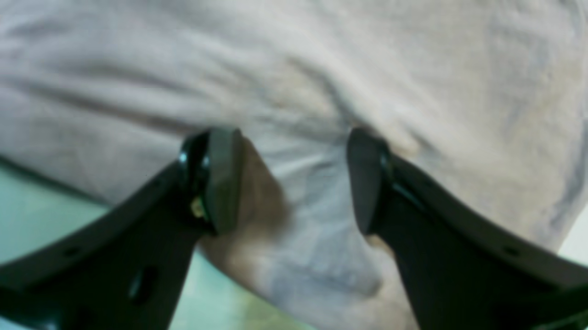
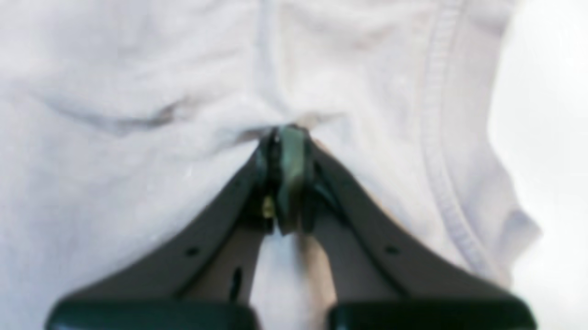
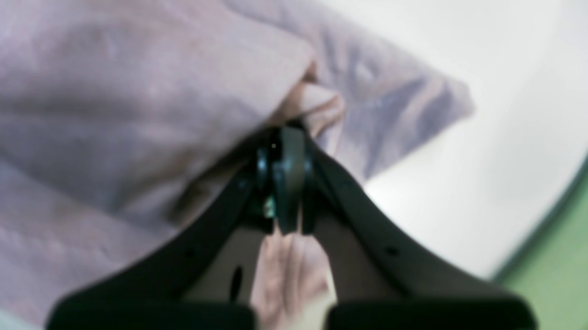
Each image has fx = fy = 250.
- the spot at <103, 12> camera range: 8 cm
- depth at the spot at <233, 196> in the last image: 8 cm
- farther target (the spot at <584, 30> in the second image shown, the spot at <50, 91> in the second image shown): The spot at <50, 91> in the second image shown
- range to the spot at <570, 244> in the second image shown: 10 cm
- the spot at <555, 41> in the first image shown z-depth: 11 cm
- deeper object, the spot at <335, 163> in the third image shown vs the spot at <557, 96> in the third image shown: The spot at <557, 96> in the third image shown
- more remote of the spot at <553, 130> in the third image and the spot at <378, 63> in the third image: The spot at <553, 130> in the third image
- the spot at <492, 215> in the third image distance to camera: 16 cm
